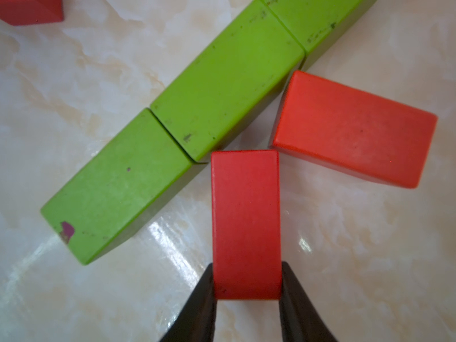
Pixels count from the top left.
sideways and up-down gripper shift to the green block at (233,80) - 1 cm to the left and 8 cm up.
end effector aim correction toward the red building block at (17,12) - 12 cm to the left and 11 cm up.
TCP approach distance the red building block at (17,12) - 6 cm.
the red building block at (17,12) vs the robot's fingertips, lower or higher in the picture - Higher.
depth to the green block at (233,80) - 8 cm.
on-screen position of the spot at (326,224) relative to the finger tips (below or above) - Above.
